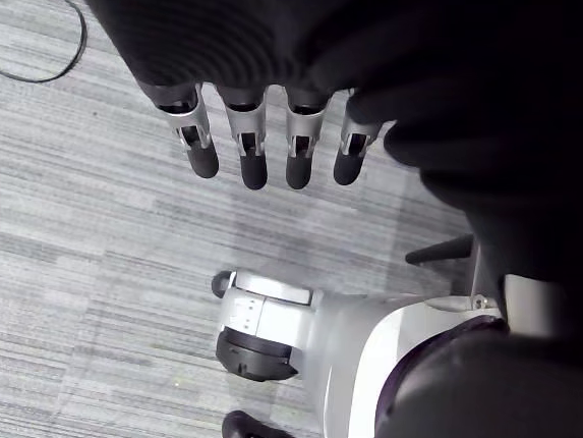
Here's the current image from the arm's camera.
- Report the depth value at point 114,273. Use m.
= 0.606
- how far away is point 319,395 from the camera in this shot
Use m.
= 0.234
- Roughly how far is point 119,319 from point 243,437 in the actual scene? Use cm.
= 31.9
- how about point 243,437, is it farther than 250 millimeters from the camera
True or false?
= true
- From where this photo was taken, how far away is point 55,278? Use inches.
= 23.4
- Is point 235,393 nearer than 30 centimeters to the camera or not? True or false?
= false
